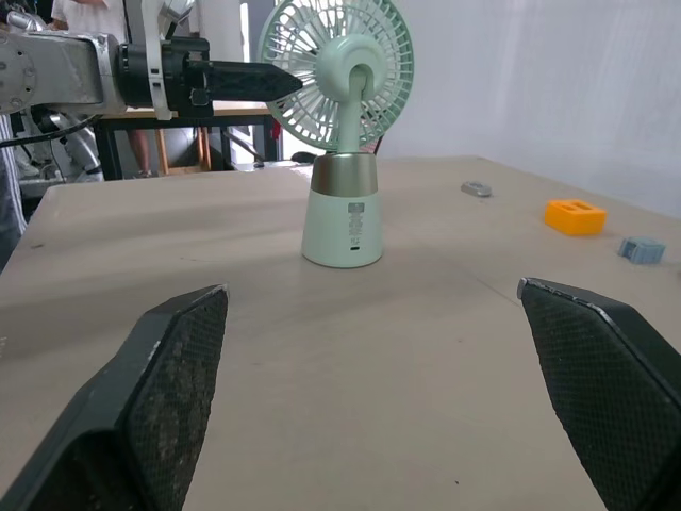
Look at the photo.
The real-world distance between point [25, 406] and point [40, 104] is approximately 219mm.
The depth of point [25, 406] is 227mm.
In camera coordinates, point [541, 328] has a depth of 91mm.
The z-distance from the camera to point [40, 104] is 308mm.
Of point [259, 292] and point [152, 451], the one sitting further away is point [259, 292].
